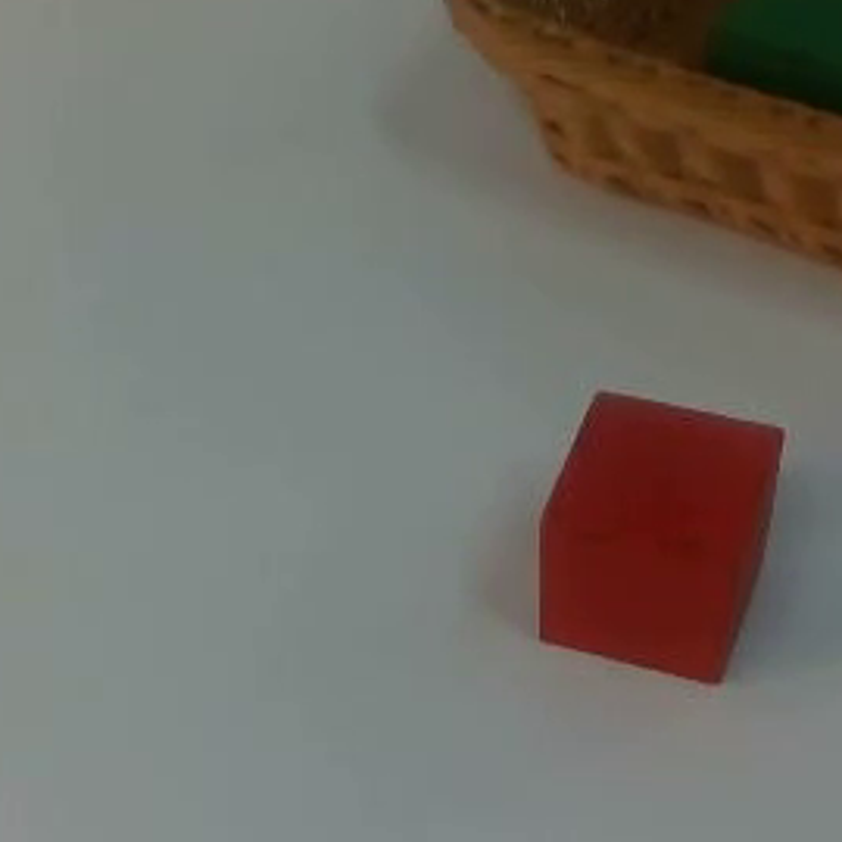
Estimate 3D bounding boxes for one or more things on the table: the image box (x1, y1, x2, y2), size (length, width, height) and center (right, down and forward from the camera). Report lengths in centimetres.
red cube: [540, 393, 786, 683]; [5.2, 4.8, 5.1]; [6.2, 3.3, 49.1] cm

